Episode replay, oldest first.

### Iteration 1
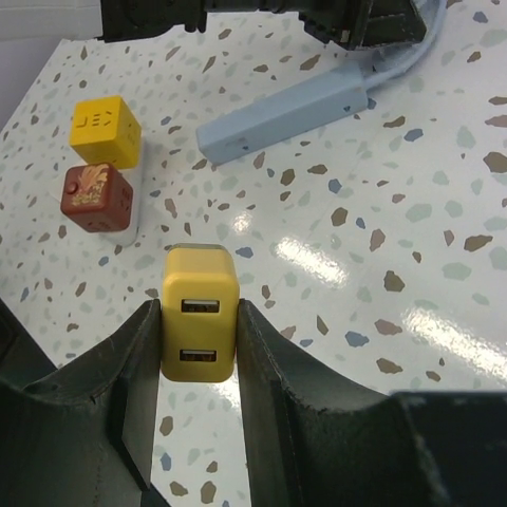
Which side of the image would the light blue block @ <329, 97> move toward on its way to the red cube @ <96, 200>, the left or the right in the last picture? Left.

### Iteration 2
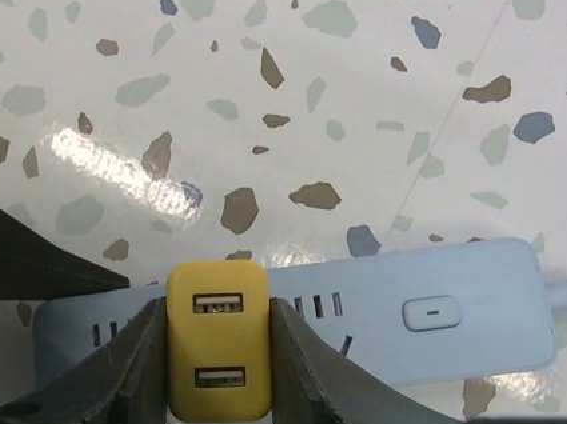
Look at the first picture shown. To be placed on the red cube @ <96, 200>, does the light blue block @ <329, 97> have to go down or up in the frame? Down.
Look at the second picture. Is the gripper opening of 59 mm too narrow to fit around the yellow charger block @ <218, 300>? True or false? False.
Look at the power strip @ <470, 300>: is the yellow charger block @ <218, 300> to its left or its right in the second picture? Left.
